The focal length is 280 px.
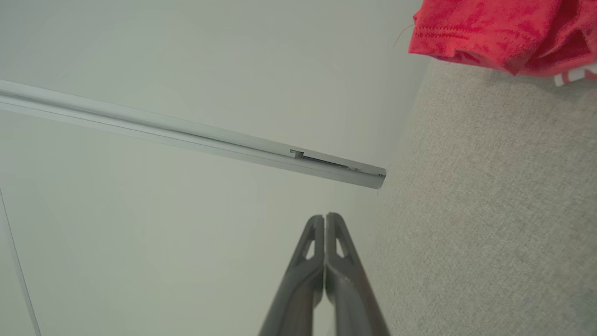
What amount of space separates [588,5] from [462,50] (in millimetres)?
60

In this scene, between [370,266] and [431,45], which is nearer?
[431,45]

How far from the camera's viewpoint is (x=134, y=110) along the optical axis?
699mm

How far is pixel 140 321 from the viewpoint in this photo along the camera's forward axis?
90.0cm

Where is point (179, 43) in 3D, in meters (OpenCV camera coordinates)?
(-0.258, -0.269, 0.648)

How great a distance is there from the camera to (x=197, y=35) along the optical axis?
639 millimetres

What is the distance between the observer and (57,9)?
0.640m

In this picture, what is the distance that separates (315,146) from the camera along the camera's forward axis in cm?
69.2

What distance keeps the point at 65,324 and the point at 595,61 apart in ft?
4.477

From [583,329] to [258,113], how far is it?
25.62 inches

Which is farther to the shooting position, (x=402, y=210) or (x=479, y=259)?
(x=402, y=210)

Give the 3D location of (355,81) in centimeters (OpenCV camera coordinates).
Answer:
(12.9, -19.4, 63.5)

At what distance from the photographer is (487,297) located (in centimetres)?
15.3

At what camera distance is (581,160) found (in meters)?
0.123

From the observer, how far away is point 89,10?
2.092 feet

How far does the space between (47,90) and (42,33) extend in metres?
0.122

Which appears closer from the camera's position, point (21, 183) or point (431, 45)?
point (431, 45)

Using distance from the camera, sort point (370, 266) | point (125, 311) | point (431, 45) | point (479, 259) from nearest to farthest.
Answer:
point (479, 259) → point (431, 45) → point (370, 266) → point (125, 311)

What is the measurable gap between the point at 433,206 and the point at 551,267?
118 mm

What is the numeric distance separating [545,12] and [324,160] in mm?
578

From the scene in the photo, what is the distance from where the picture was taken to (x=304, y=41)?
621mm

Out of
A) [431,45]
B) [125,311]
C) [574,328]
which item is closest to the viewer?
[574,328]

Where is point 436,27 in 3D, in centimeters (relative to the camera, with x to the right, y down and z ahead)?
(9.3, -9.4, 18.7)
